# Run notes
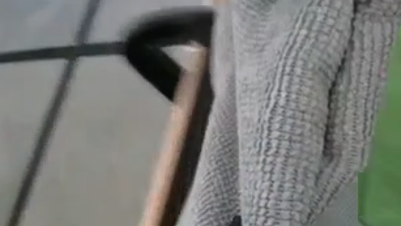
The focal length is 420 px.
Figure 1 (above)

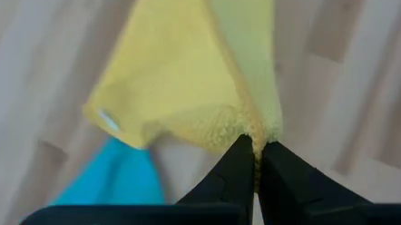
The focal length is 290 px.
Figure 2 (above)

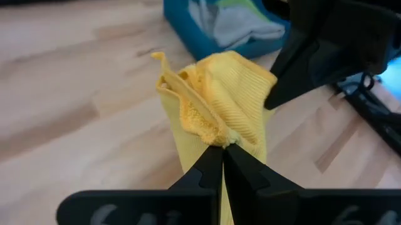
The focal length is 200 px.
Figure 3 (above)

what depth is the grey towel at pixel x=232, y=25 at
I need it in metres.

Approx. 0.35 m.

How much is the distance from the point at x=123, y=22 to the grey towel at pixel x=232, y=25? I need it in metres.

Approx. 0.19 m.

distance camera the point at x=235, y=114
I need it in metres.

Approx. 0.12 m.

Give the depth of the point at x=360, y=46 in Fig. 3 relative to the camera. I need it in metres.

Approx. 0.13 m.

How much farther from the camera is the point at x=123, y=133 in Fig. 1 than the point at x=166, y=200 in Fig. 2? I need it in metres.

1.28 m.

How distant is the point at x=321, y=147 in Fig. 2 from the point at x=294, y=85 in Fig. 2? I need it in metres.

Approx. 0.07 m.

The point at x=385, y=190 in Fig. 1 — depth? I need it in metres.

Approx. 0.21 m.

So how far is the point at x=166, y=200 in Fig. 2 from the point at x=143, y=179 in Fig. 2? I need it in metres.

Approx. 0.03 m.

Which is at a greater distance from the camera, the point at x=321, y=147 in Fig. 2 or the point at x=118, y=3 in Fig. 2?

The point at x=118, y=3 in Fig. 2.

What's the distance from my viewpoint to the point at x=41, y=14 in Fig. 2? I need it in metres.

Approx. 0.33 m.

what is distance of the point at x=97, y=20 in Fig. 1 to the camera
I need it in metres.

Approx. 1.99 m.

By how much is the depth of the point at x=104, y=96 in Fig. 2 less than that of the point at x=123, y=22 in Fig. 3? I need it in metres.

0.05 m.

